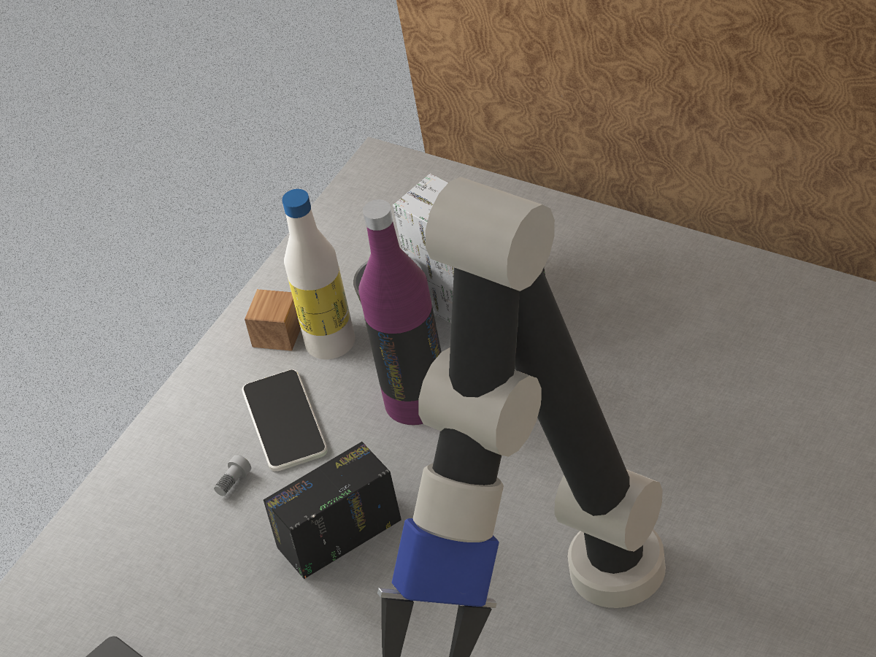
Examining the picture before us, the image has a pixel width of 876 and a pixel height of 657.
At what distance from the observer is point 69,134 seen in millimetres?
4249

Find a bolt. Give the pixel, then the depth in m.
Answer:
[233,474], 2.736 m

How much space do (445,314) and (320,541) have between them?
0.379 m

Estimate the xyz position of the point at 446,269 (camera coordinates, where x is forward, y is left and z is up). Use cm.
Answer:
(280.7, -1.0, 6.8)

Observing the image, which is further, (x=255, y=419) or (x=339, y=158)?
(x=339, y=158)

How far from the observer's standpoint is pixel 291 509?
260.2 centimetres

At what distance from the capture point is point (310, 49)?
432.2 cm

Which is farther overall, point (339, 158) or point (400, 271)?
point (339, 158)

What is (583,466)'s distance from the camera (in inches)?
93.81

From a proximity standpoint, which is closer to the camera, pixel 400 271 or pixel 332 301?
pixel 400 271

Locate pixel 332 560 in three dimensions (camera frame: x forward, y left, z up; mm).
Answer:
(2649, 114, -251)

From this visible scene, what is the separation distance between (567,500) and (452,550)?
0.298 m

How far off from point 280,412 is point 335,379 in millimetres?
81

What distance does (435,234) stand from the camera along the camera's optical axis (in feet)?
6.845

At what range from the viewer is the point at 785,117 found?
2909 mm

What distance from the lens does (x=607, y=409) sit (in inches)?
108.34

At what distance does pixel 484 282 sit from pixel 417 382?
64.1 cm

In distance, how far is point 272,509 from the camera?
8.547ft
